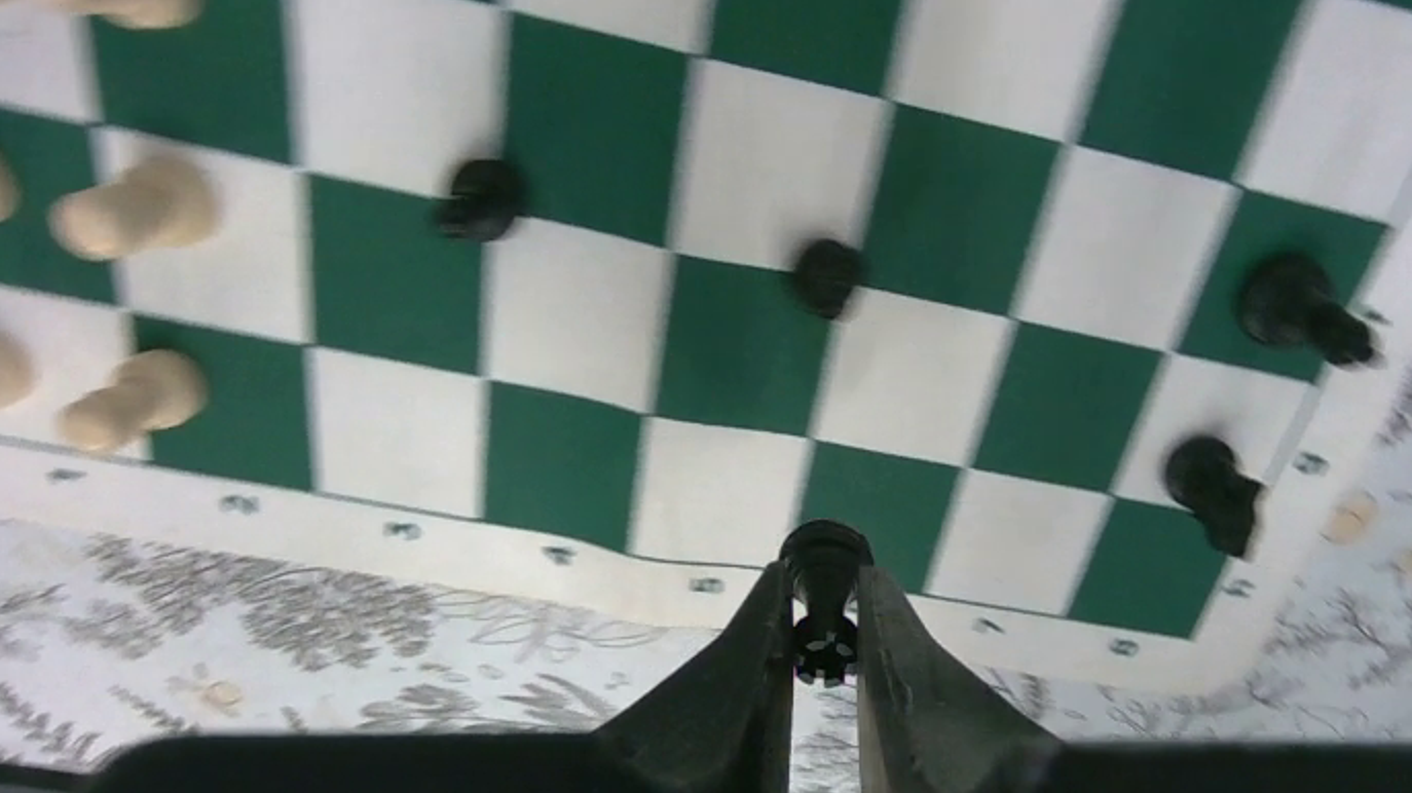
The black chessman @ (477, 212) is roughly 1.5 cm across.
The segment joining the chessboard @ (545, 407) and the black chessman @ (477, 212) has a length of 4.6 cm.
